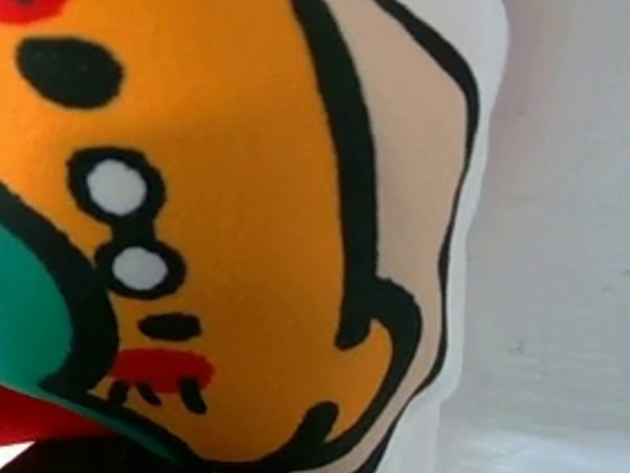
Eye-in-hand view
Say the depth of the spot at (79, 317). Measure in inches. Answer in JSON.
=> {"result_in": 3.0}
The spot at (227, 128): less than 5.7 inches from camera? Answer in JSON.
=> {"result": true}
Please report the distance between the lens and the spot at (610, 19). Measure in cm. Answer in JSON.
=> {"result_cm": 8.9}
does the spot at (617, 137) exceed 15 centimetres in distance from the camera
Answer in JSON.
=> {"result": false}
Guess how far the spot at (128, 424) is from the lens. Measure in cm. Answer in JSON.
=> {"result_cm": 8.8}
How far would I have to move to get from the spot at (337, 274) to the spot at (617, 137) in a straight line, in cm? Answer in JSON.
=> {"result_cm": 3.9}
